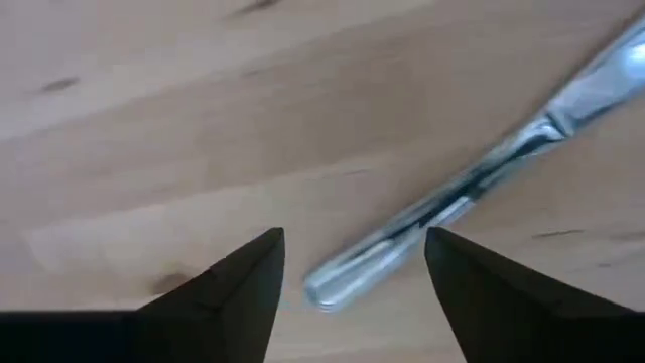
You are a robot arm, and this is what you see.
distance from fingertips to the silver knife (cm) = 9.6
